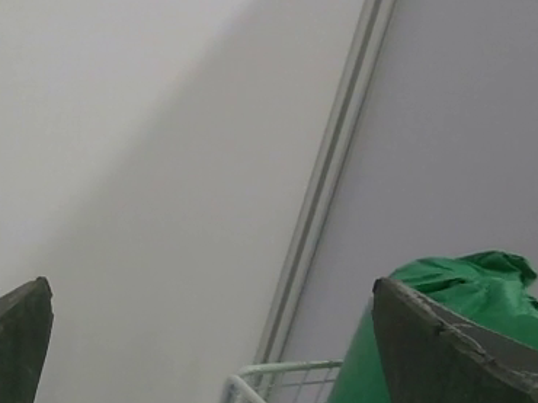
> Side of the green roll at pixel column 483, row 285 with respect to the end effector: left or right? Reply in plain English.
I'd say right.
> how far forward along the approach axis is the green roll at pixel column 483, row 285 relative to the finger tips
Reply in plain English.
1.7 cm from the fingertips.
